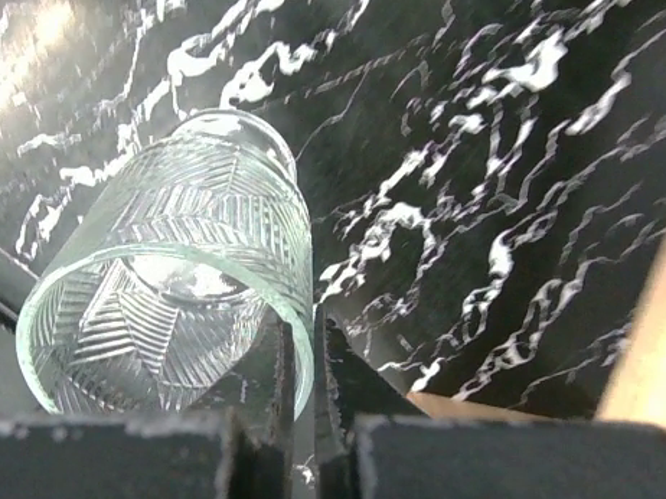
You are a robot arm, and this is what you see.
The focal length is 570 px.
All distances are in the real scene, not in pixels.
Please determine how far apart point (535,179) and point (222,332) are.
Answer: 31.6 cm
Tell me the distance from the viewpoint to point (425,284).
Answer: 42.4 cm
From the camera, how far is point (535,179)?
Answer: 41.4 cm
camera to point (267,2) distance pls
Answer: 36.4 cm
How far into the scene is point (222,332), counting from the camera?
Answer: 16.5 cm
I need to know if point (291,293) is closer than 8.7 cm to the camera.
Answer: no
